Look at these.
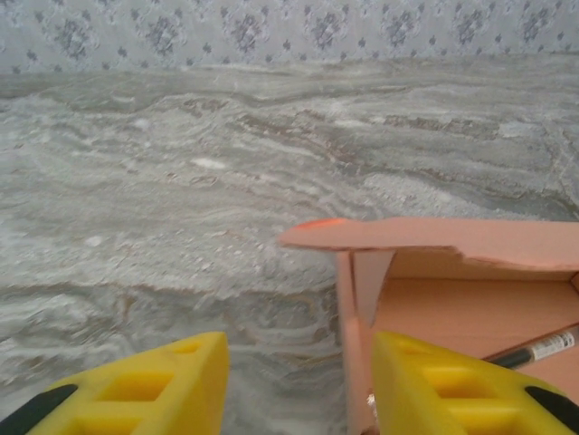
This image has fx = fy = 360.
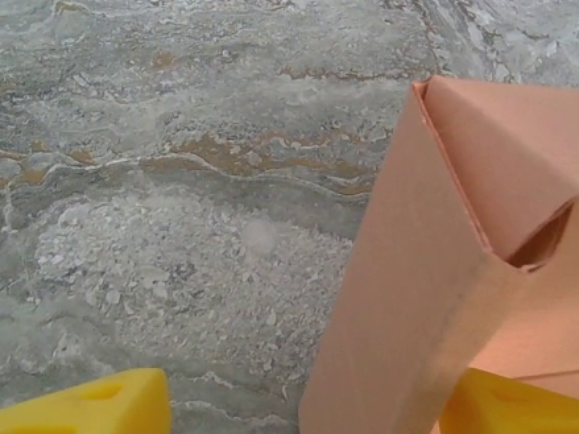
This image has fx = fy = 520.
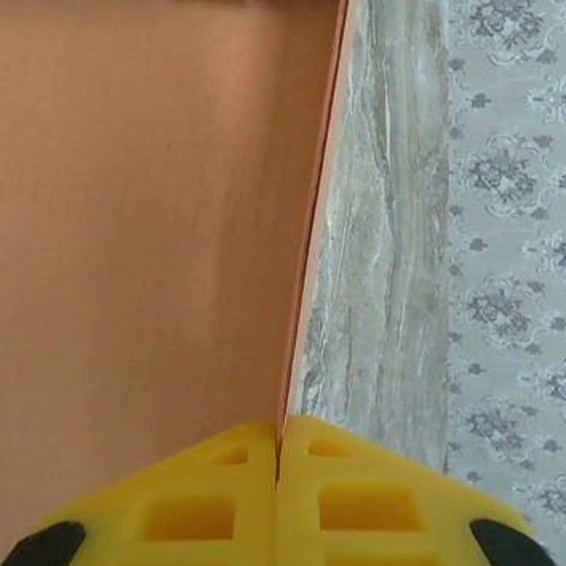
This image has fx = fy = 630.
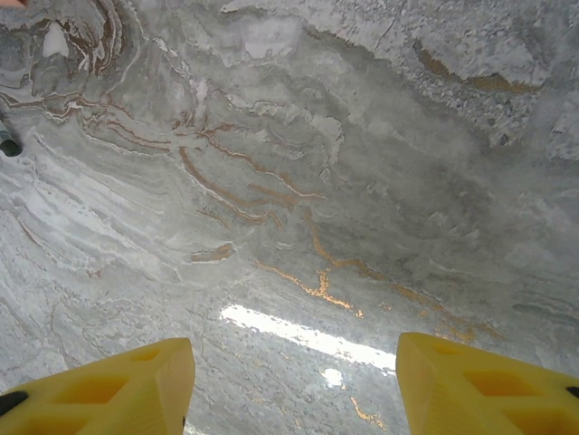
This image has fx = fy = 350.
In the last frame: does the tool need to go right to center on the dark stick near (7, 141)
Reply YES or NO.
NO.

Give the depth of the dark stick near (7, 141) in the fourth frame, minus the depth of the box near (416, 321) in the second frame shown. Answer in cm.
12.8 centimeters.

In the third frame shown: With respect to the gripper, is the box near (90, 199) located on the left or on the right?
Left.

